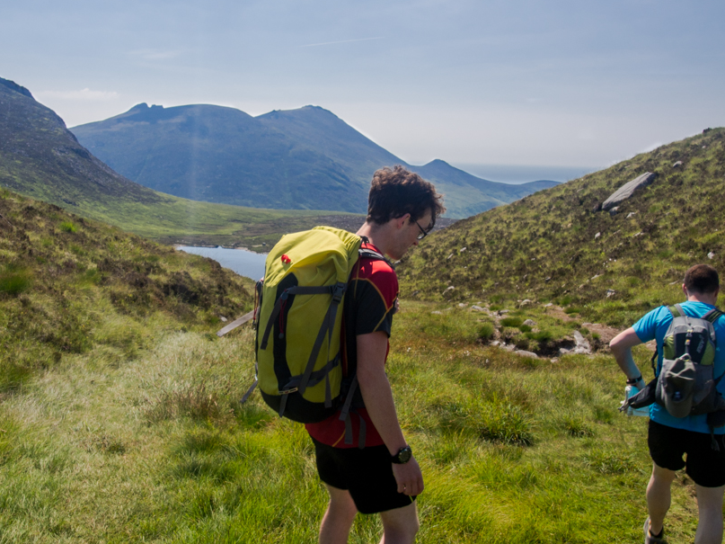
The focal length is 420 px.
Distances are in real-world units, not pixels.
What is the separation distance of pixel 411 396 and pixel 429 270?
26.6m

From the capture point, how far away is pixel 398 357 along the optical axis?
26.0 ft

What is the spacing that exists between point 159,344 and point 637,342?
7748 mm

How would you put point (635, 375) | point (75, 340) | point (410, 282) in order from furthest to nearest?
point (410, 282)
point (75, 340)
point (635, 375)

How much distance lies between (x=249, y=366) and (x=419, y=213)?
16.2 ft

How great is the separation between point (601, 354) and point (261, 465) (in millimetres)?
10213

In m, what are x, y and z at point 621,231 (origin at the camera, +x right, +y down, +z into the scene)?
(13.84, -2.23, 23.95)

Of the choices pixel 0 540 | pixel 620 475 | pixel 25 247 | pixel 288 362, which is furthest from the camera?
pixel 25 247

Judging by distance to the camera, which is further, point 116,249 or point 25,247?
point 116,249

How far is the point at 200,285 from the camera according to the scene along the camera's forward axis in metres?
14.0

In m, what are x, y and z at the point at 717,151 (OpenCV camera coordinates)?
(23.40, -8.05, 29.72)

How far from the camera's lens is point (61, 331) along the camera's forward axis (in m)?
6.98

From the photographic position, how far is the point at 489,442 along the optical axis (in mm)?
4968

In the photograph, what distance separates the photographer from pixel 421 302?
953 inches

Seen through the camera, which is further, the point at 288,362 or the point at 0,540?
the point at 0,540

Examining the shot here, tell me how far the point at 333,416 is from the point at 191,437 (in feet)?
9.11

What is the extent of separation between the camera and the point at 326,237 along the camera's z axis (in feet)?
6.84

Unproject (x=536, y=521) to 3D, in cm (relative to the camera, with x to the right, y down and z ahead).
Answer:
(127, 184, 334)

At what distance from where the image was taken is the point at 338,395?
2.03 meters

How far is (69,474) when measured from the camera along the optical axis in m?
3.47

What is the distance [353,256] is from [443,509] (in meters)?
2.32

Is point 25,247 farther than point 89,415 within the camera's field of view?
Yes

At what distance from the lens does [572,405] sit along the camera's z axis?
21.3ft
